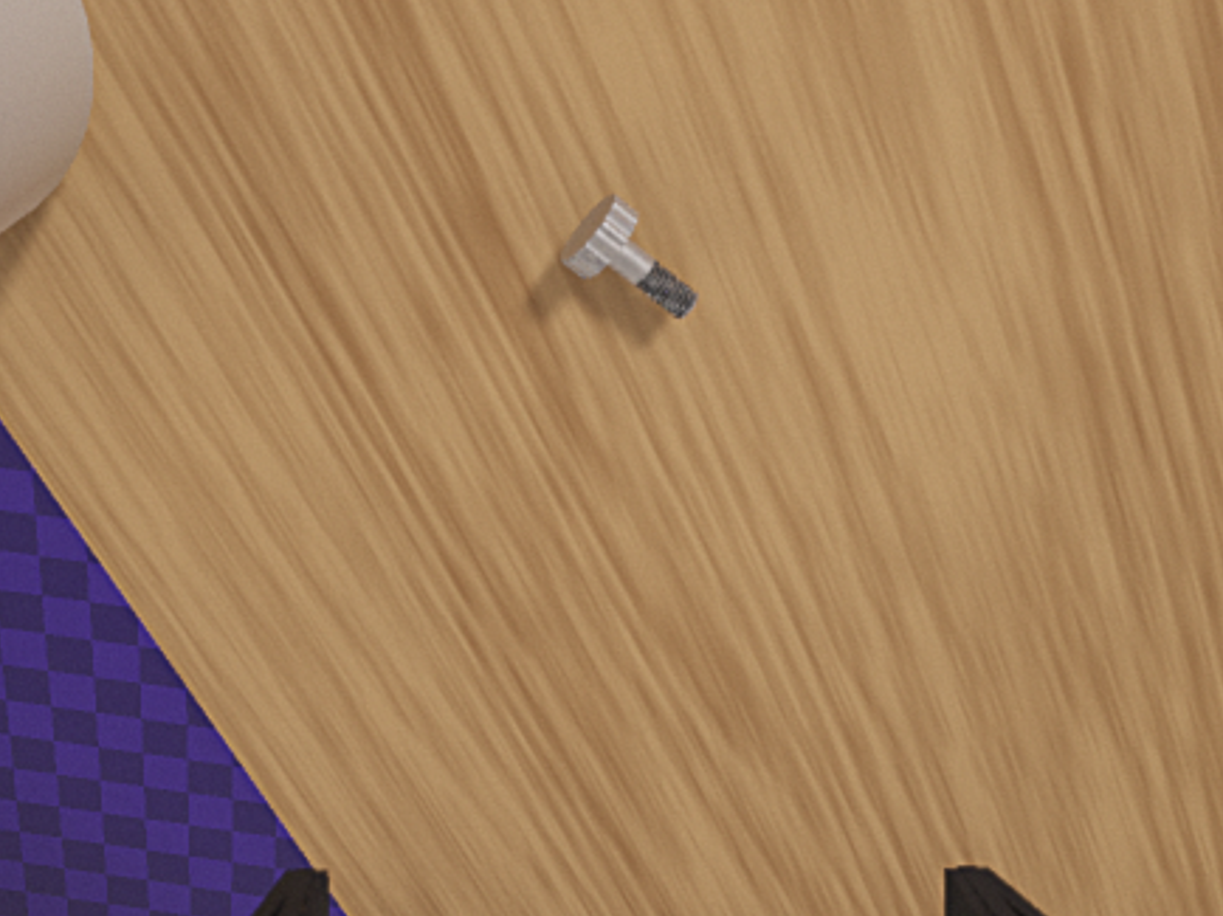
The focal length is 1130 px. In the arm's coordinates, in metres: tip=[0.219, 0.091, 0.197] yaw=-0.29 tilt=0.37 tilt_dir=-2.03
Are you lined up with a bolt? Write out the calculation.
Bolt: at (629, 257)
Where the gripper would land: (613, 368)
Offset right in the picture: about 0.003 m
Offset up in the picture: about 0.026 m
Picture right, in the arm's axes = (cos(yaw), sin(yaw)) = (cos(-0.29), sin(-0.29)) = (0.958, -0.286)
Picture up, in the arm's axes = (-sin(yaw), cos(yaw)) = (0.286, 0.958)
Move = offset right * picture right + offset up * picture up = 0.003 * (0.958, -0.286) + 0.026 * (0.286, 0.958) = (0.010, 0.024) m
Goal = tip + move = (0.219, 0.091) + (0.010, 0.024) = (0.229, 0.115) m
Length of the move = sqrt(0.010^2 + 0.024^2) = 0.026 m
Lined up (within 0.02 m)? 0.026 >= 0.02, so no
